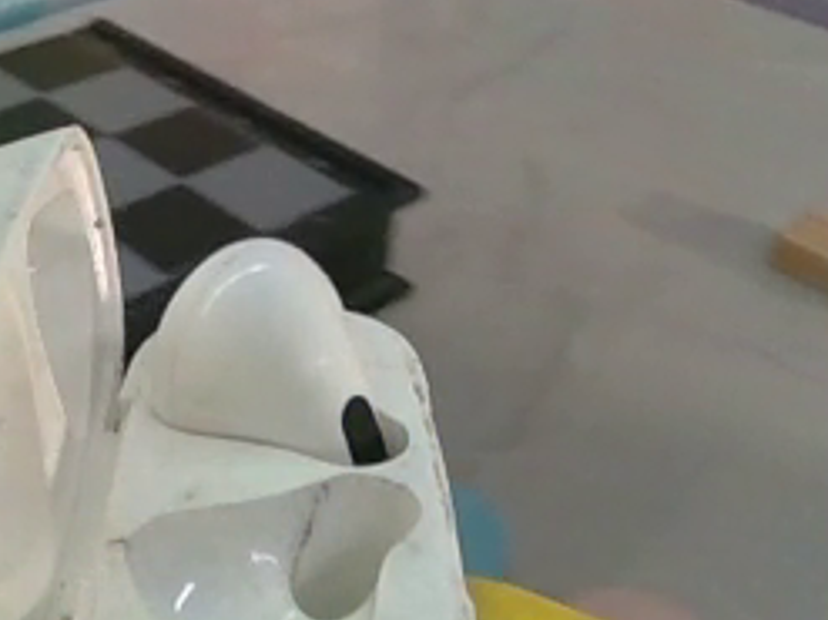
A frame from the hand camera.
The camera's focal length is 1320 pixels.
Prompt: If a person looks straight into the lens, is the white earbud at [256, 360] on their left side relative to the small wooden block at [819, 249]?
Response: no

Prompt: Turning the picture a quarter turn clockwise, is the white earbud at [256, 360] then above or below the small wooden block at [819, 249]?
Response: above

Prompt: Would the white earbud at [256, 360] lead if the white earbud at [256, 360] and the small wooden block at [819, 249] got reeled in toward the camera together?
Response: yes

